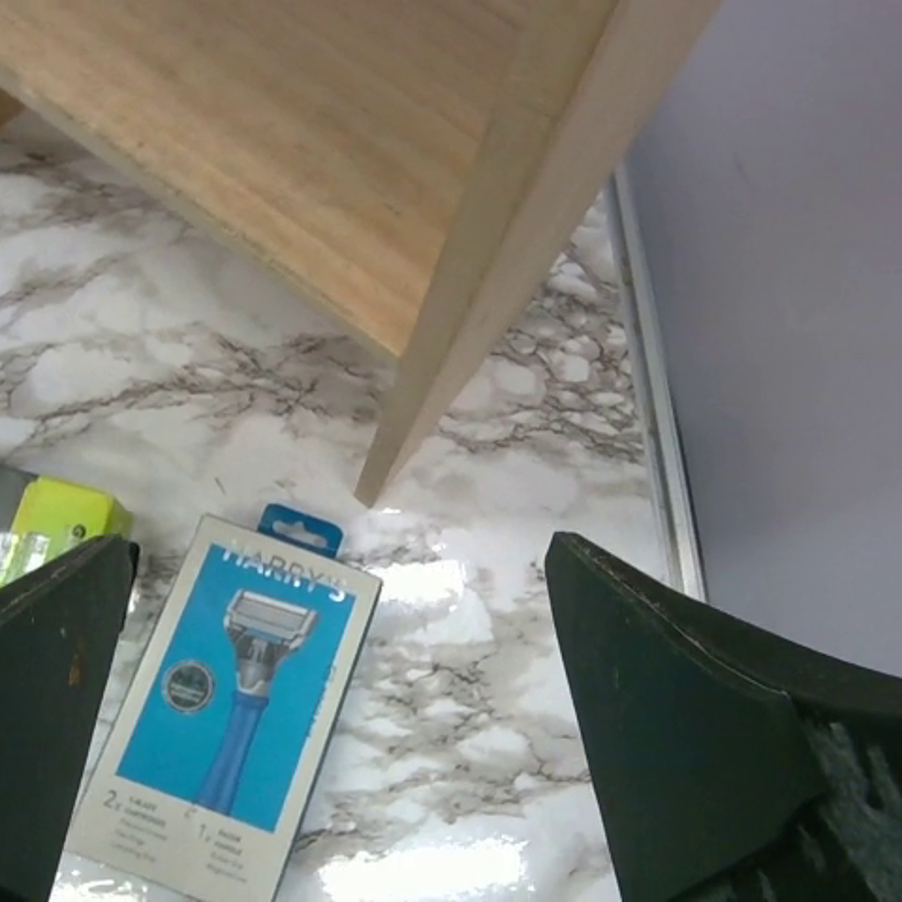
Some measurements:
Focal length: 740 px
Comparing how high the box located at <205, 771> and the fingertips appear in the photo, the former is lower.
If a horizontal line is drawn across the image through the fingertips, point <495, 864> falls below it.
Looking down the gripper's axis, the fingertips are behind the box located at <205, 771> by 1.7 inches.
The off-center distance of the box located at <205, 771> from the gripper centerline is 3.1 inches left.
